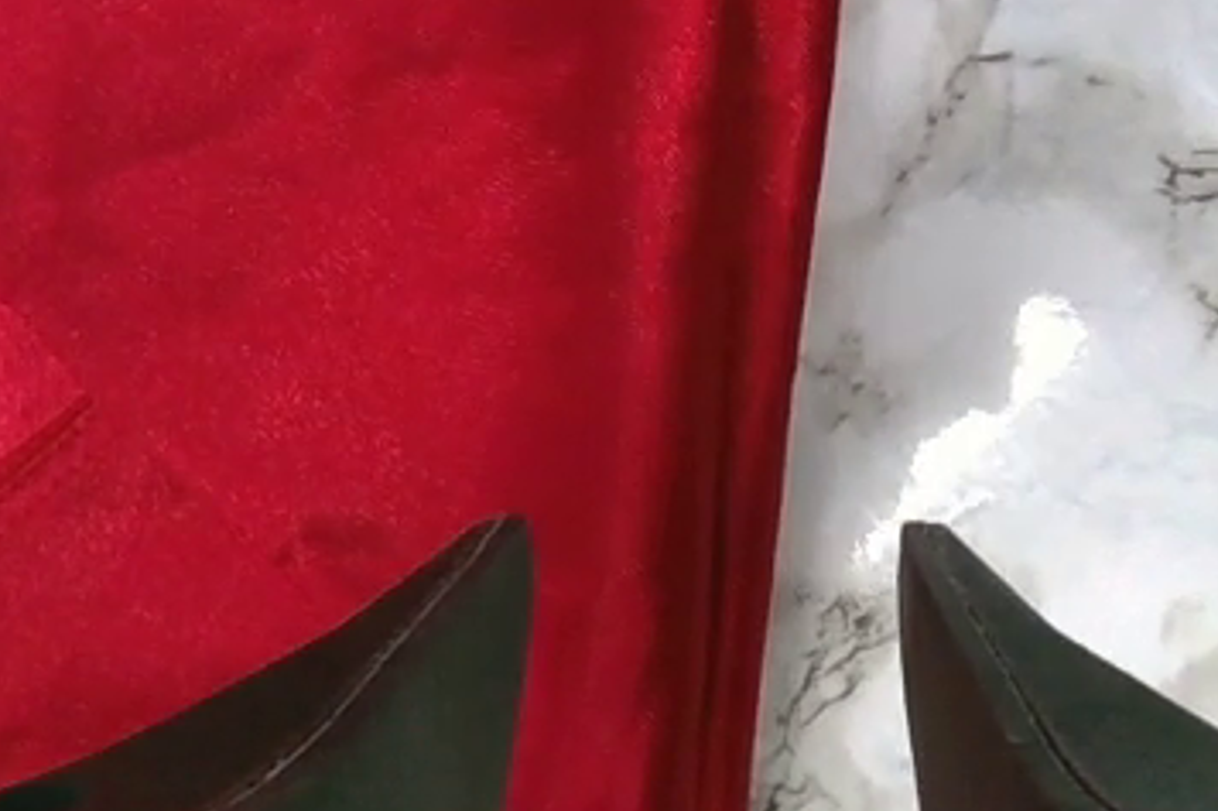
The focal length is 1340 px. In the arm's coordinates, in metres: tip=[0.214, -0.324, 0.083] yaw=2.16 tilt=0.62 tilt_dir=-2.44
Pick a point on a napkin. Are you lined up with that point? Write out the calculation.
Napkin: pixel (179, 63)
Spot straight below the gripper: (748, 435)
Error right in the image ≈ -0.088 m
Error up in the image ≈ 0.053 m
Image right, in the arm's axes = (cos(yaw), sin(yaw)) = (cos(2.16), sin(2.16)) = (-0.556, 0.831)
Image up, in the arm's axes = (-sin(yaw), cos(yaw)) = (-0.831, -0.556)
Move = error right × image right + error up × image up = -0.088 × (-0.556, 0.831) + 0.053 × (-0.831, -0.556) = (0.005, -0.103) m
New position = tip + move = (0.214, -0.324) + (0.005, -0.103) = (0.219, -0.427) m
Length of the move = √(0.005² + (-0.103)²) = 0.103 m
Lined up (within 0.02 m)? 0.103 ≥ 0.02, so no
